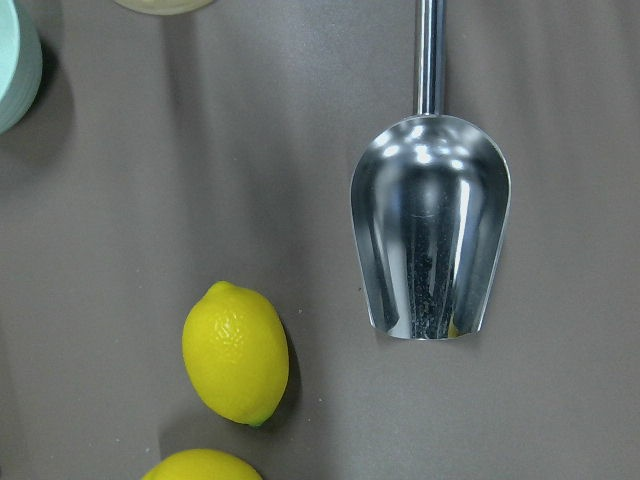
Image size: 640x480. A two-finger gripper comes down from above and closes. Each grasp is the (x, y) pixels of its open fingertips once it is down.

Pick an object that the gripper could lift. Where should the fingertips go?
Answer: [[184, 314], [296, 393]]

